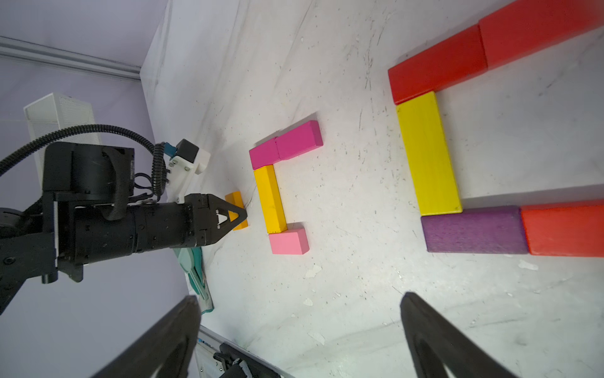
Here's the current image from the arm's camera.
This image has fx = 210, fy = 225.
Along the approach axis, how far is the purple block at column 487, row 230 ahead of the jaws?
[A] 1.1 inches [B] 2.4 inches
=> [B] 2.4 inches
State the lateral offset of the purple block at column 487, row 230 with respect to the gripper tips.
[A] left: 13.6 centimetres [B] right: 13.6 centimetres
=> [B] right: 13.6 centimetres
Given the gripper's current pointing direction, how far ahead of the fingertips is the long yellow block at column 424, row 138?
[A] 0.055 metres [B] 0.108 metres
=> [B] 0.108 metres
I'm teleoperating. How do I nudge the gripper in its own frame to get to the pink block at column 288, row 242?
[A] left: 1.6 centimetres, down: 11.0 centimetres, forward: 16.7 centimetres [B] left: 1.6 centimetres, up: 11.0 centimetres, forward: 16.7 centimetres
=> [A] left: 1.6 centimetres, down: 11.0 centimetres, forward: 16.7 centimetres
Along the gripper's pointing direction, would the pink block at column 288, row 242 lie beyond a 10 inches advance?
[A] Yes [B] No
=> [B] No
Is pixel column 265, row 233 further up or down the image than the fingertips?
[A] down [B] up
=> [B] up
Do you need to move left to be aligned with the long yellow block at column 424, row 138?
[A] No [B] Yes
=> [A] No
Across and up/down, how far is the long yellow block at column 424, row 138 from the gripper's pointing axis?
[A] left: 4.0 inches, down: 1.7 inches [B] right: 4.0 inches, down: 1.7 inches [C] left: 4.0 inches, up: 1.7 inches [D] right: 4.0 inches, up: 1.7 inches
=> [D] right: 4.0 inches, up: 1.7 inches
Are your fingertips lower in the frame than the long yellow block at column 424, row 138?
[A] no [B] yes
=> [B] yes
